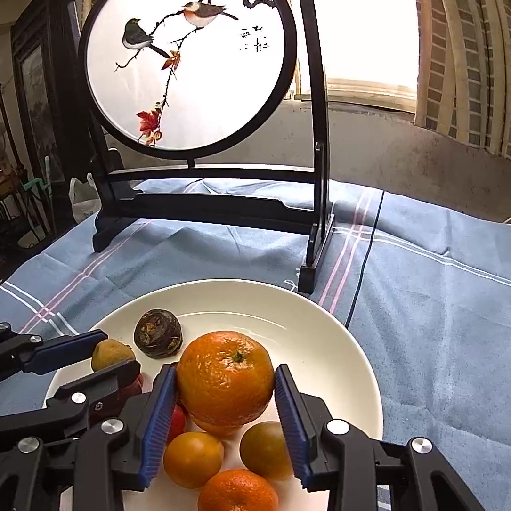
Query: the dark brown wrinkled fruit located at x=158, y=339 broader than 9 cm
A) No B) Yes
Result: A
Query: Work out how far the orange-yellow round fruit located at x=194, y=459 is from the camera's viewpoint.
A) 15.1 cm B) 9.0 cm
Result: A
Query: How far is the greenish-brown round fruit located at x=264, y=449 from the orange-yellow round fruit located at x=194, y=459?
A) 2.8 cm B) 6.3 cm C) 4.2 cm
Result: C
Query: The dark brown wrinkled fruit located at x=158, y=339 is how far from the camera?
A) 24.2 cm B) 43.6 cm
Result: A
